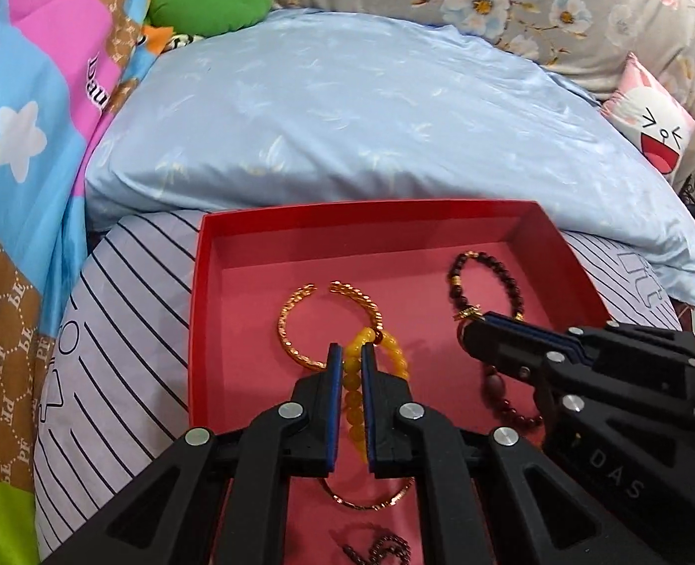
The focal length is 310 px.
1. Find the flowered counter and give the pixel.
not in frame
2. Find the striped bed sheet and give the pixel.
(x=118, y=346)
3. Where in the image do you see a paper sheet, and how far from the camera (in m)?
not in this picture
